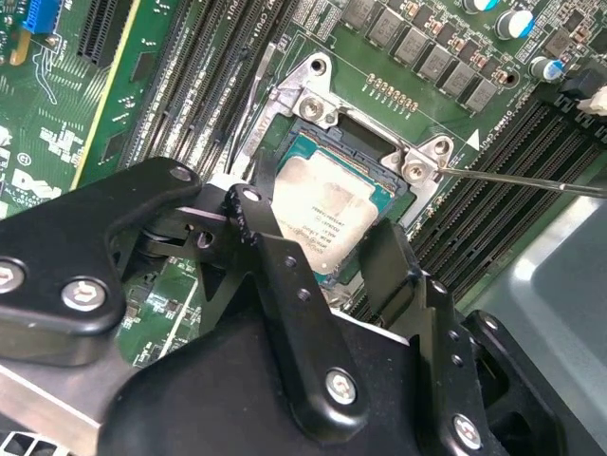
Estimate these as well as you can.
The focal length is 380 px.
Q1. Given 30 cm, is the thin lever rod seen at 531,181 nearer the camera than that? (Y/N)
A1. Y

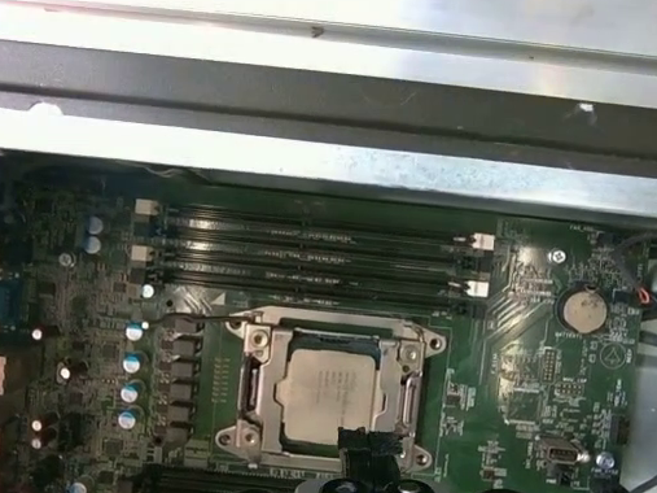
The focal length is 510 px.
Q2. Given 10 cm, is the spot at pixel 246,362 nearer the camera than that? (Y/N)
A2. N

